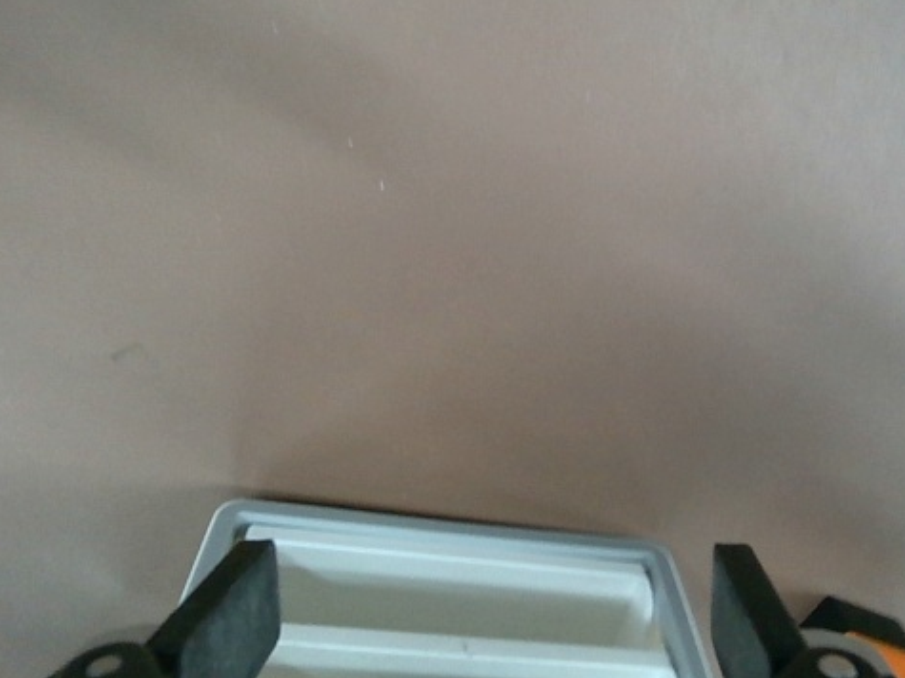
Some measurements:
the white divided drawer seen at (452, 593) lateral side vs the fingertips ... left
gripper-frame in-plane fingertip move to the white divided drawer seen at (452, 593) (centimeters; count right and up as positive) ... (-4.7, -14.8)
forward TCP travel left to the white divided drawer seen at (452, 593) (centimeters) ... 29.5
